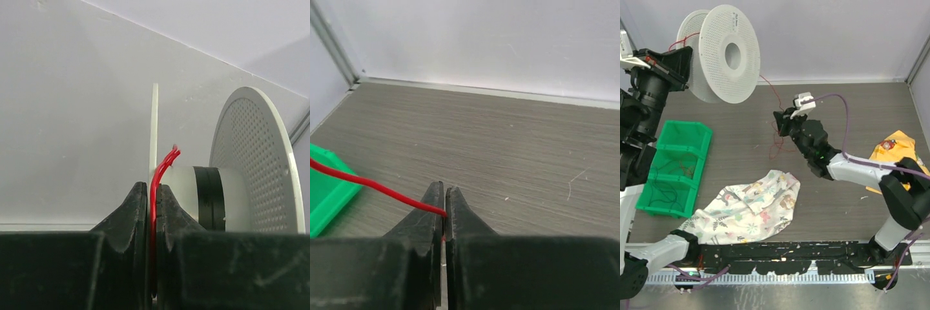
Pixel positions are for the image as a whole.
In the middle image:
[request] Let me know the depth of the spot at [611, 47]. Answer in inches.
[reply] 16.9 inches.
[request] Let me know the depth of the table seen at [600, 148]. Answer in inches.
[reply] 16.4 inches.
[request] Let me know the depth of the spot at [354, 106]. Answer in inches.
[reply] 25.3 inches.
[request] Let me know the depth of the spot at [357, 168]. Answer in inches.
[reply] 19.9 inches.
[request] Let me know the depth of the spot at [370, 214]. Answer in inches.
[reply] 16.9 inches.
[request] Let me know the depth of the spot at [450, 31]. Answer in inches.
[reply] 20.8 inches.
